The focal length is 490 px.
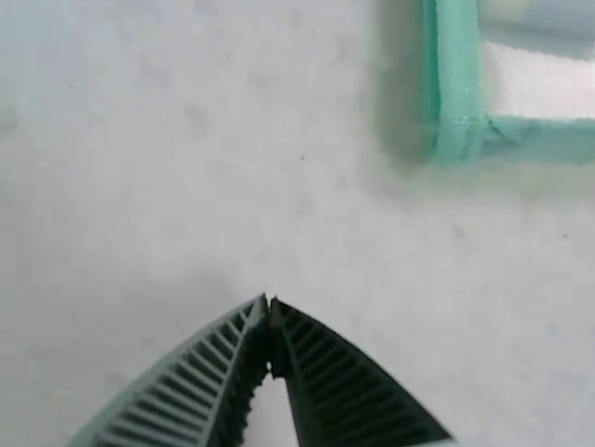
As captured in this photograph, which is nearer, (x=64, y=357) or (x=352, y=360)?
(x=352, y=360)

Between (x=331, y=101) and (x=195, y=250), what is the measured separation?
0.231 feet

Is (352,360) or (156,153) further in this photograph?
(156,153)

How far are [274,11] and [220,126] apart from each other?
0.160 feet

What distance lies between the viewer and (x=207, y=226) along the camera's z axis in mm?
166

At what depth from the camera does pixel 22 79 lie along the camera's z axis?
178 millimetres

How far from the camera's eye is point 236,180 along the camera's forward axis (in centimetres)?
16.8

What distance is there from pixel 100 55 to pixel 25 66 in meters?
0.028

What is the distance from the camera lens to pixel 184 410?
0.301ft

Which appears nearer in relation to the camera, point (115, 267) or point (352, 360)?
point (352, 360)

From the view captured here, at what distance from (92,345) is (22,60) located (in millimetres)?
107

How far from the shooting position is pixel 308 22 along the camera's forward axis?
0.589 ft

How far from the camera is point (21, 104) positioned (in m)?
0.176

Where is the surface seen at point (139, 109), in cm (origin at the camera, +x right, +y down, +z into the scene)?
(-5.6, -4.1, 17.4)

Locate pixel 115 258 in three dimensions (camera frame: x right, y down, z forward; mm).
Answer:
(-61, 12, 164)

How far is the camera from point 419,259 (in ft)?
0.534

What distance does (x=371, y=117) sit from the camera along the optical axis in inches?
6.78

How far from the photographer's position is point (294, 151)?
0.559 feet

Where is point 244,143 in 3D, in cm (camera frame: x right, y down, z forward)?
(-1.9, -2.8, 17.1)

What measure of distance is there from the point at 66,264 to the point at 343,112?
10.8 centimetres

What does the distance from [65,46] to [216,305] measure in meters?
0.111
